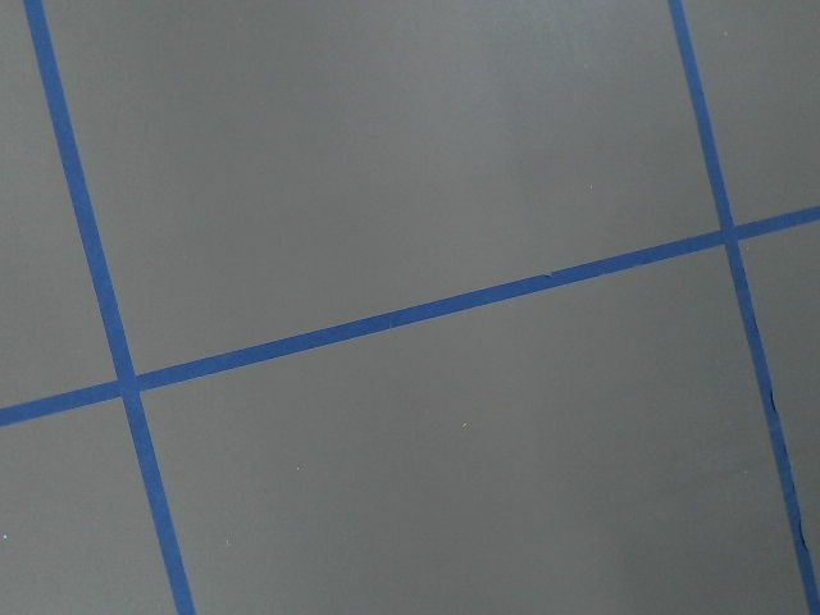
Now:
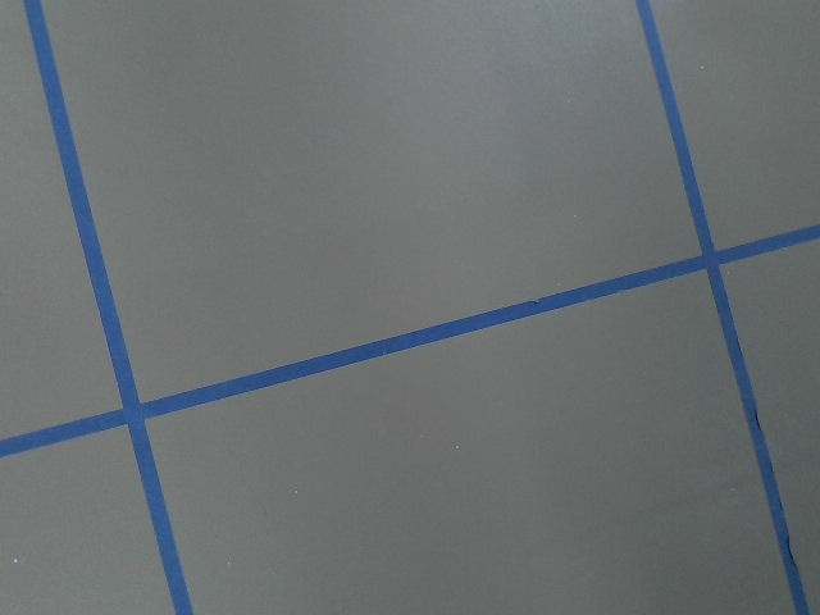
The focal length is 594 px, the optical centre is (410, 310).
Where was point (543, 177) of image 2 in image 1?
[559, 145]
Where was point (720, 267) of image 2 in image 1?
[739, 242]
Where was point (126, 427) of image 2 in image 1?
[120, 399]
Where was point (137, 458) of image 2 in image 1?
[133, 431]
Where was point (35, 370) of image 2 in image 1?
[24, 339]
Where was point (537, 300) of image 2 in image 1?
[550, 274]
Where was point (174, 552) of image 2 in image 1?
[171, 530]
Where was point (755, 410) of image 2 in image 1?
[770, 391]
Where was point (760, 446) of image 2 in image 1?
[774, 427]
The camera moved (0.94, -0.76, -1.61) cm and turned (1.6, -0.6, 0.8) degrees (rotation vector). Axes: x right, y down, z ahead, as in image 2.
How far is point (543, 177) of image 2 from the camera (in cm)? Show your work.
Same point in image 1: (559, 145)
Lens distortion: small
With the camera's turn undone = (559, 145) rotated by (-1.6, 0.6, -0.8) degrees = (562, 160)
Parallax in x = 562 - 543 = 19 px
Pixels from centre = 562 - 410 = 152 px
Depth = (focal length · move right - pixels from centre · move ahead) / parallax = (594 · 0.94 - 152 · (-1.61)) / 19 = (558.36 - (-244.72)) / 19 = 803.08 / 19 = 42.3 cm
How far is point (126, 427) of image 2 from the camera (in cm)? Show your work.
Same point in image 1: (120, 399)
Lens distortion: small
With the camera's turn undone = (120, 399) rotated by (-1.6, 0.6, -0.8) degrees = (128, 420)
Parallax in y = 420 - 427 = -7 px, too small to triangulate
Depth by eye ≈ 37.4 cm
